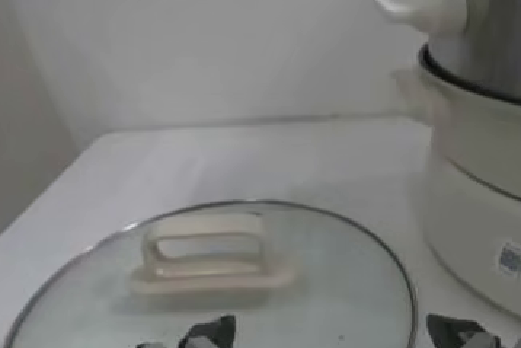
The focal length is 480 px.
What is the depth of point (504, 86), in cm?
26.0
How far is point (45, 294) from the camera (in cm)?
37.4
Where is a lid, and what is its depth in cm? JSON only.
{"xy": [275, 262], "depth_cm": 33.7}
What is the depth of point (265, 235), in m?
0.321
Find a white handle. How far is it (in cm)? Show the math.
Location: (430, 6)
Edges: (380, 10), (467, 10)
Apparent size = 467 - 380 = 87 px
Real size ≈ 4.9 cm
Distance from the camera = focal length × real size / apparent size = 480 × 4.9 / 87 = 27.0 cm
